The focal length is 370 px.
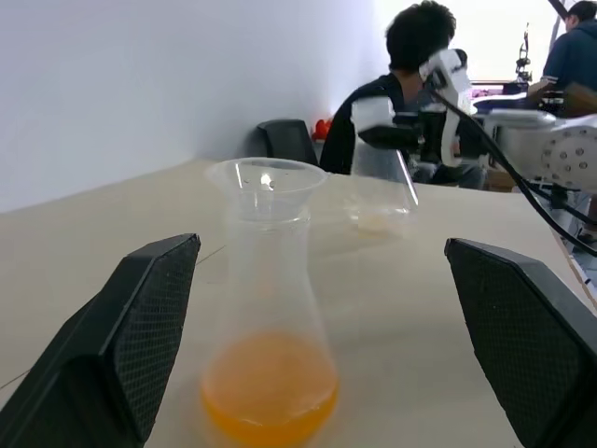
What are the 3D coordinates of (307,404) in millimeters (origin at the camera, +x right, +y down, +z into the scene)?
(6, 115, 233)

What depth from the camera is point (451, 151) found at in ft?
1.124

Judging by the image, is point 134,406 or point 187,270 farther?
point 187,270

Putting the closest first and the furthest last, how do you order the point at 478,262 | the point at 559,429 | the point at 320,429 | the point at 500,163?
the point at 559,429, the point at 478,262, the point at 320,429, the point at 500,163

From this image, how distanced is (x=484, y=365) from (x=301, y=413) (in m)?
0.173

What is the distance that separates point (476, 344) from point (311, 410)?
17.3cm

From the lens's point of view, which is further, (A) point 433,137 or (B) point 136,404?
(A) point 433,137

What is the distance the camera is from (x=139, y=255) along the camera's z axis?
0.248 feet

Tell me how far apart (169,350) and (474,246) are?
2.94 inches

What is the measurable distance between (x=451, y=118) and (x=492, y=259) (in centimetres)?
29.1

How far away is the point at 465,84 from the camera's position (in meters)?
0.333

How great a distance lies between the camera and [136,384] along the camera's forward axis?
64 millimetres

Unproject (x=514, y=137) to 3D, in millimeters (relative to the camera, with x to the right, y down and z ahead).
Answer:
(192, -78, 324)

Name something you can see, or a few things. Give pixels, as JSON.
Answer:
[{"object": "funnel", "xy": [266, 180]}, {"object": "dark chair", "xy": [284, 140]}, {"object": "orange liquid", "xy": [271, 387]}]

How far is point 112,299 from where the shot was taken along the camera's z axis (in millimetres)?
63

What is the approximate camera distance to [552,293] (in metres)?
0.066

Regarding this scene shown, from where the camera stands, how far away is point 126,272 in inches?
2.77

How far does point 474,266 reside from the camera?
0.289 feet
